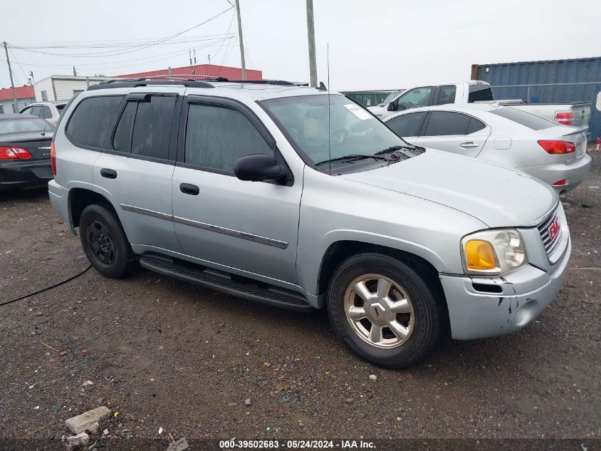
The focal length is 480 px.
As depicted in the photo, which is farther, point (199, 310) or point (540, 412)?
point (199, 310)

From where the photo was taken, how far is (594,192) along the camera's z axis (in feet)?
26.4

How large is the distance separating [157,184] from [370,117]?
194cm

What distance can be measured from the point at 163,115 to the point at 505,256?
2.90 meters

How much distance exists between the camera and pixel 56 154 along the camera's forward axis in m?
4.87

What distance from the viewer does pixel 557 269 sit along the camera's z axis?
298 cm

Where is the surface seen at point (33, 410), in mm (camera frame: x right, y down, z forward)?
(-1627, 1126, 2913)

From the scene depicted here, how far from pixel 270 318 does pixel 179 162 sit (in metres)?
1.48

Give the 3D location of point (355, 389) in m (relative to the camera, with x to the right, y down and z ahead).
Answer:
(0.34, 1.02, 2.99)

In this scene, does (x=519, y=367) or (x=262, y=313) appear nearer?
(x=519, y=367)

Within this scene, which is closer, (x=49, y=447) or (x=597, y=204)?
(x=49, y=447)

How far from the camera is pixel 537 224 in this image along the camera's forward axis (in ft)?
9.43

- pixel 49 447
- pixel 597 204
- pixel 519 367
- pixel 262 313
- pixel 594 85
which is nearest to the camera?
pixel 49 447

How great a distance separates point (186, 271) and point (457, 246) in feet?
7.73

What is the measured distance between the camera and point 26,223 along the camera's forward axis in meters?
7.35

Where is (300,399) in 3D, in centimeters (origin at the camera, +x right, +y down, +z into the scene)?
(0, 106, 293)

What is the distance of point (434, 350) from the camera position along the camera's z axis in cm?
335

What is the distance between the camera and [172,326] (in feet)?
12.9

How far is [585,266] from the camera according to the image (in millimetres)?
4736

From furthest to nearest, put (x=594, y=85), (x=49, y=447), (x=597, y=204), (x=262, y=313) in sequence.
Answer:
(x=594, y=85)
(x=597, y=204)
(x=262, y=313)
(x=49, y=447)

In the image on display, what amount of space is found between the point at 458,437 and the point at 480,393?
0.45 meters

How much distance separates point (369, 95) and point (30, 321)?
18.3 meters

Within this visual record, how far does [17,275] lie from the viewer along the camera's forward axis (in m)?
5.18
